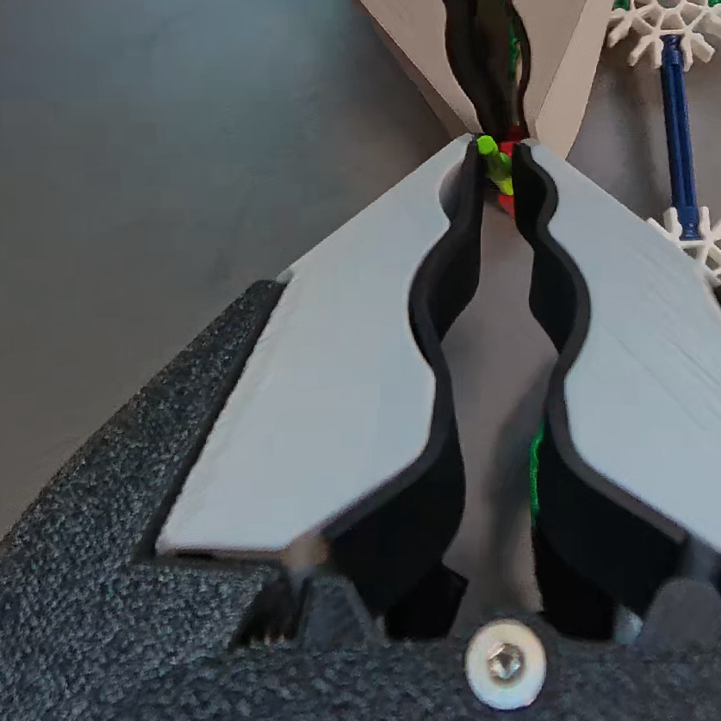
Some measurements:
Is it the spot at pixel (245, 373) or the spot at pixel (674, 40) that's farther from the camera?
spot at pixel (674, 40)
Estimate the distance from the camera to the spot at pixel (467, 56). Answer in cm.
14.5
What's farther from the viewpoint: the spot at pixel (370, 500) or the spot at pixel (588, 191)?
spot at pixel (588, 191)
